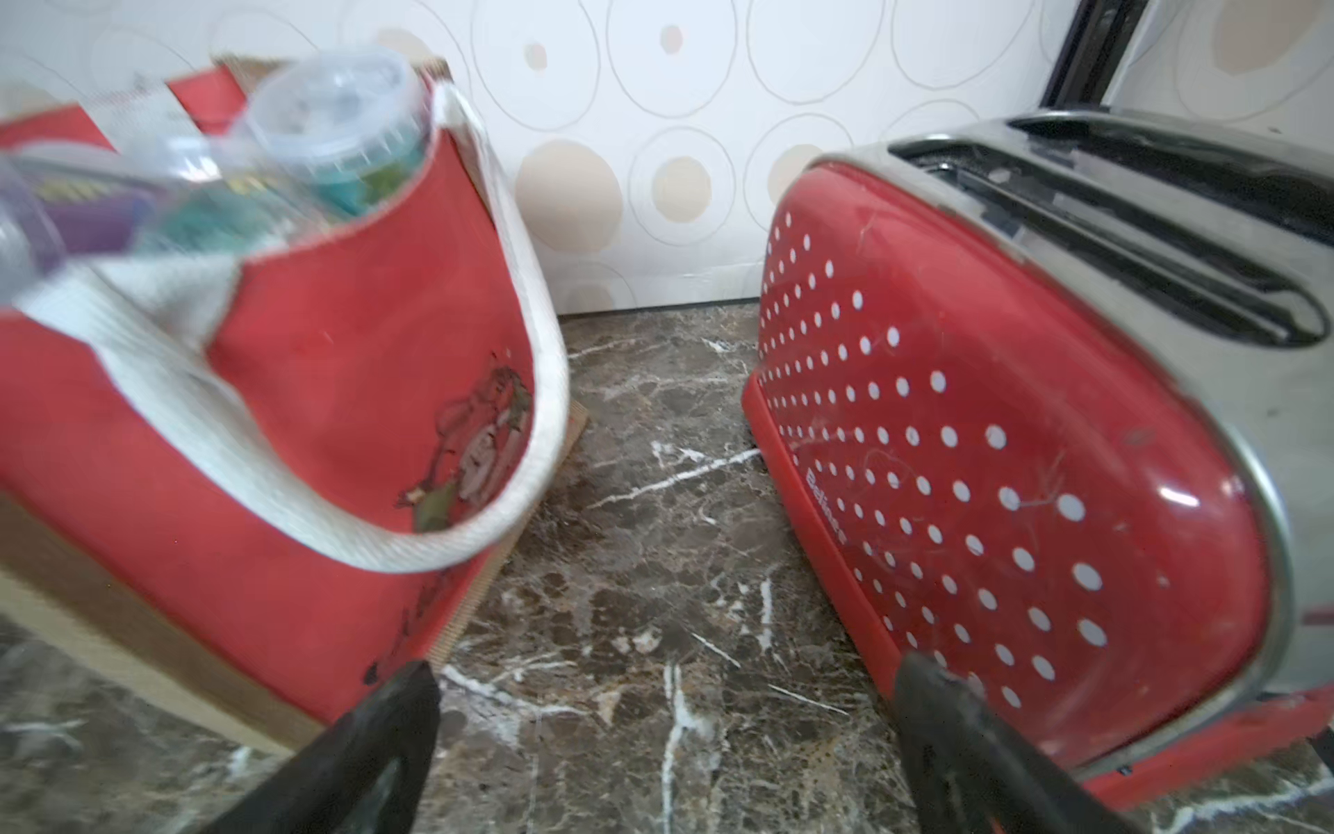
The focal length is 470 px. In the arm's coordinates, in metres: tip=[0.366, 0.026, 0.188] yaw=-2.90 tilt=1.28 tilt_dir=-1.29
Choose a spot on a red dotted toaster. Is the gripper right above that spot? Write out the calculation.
Red dotted toaster: at (1011, 449)
Going straight down, the gripper lands at: (713, 825)
Offset right in the picture ≈ 0.097 m
Offset up in the picture ≈ 0.055 m
Picture right, in the arm's axes = (cos(yaw), sin(yaw)) = (cos(-2.90), sin(-2.90)) = (-0.971, -0.239)
Picture up, in the arm's axes = (-sin(yaw), cos(yaw)) = (0.239, -0.971)
Move = offset right * picture right + offset up * picture up = 0.097 * (-0.971, -0.239) + 0.055 * (0.239, -0.971) = (-0.081, -0.077) m
New position = tip + move = (0.366, 0.026) + (-0.081, -0.077) = (0.285, -0.051) m
Distance to move = sqrt((-0.081)^2 + (-0.077)^2) = 0.112 m
Lined up (within 0.02 m)? 0.112 >= 0.02, so no
